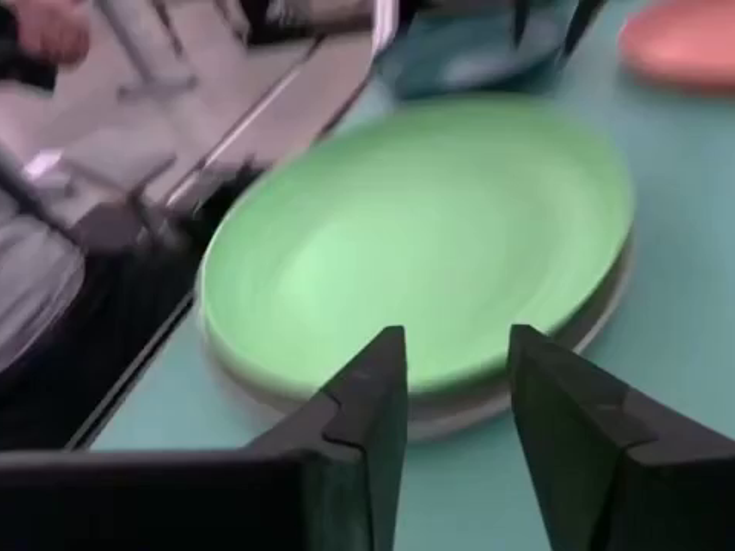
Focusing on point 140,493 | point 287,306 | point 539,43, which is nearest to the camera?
point 140,493

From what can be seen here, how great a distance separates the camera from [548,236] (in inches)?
11.27

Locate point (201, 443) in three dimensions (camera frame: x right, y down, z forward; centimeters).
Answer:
(-8.4, 8.6, 26.2)

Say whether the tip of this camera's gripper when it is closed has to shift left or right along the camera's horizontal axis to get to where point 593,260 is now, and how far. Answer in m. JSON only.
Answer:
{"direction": "right", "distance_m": 0.096}

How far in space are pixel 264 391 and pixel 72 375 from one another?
0.224 meters

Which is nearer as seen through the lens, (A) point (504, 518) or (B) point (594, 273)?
(A) point (504, 518)

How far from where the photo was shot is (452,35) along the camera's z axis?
516 millimetres

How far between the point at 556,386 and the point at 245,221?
0.297m

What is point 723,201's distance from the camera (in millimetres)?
265

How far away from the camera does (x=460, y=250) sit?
0.992 ft

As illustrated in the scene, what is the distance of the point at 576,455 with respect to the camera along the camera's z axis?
0.069m

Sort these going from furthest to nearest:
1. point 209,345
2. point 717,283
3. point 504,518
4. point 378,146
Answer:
point 378,146, point 209,345, point 717,283, point 504,518

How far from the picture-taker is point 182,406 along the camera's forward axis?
284mm

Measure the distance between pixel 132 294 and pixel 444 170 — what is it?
282 mm

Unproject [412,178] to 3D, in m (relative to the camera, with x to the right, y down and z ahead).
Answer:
(0.034, -0.071, 0.364)

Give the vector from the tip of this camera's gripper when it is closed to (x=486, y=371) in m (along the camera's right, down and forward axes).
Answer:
(0.032, 0.022, 0.103)

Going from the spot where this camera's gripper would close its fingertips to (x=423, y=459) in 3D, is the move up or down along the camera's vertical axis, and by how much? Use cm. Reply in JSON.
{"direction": "down", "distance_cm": 6.2}

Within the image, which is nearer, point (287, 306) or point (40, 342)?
point (287, 306)

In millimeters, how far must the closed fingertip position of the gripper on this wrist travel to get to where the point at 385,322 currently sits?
172

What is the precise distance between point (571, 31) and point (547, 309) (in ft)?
1.029

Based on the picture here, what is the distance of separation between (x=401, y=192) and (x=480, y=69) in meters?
0.188

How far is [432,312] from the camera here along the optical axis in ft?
0.900

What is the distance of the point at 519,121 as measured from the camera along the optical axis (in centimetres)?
34.3

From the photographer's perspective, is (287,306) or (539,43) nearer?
(287,306)

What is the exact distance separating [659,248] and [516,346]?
0.208 meters

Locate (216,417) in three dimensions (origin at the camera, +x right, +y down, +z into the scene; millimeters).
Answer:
(-79, 75, 271)

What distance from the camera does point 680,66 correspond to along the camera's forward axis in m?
0.351
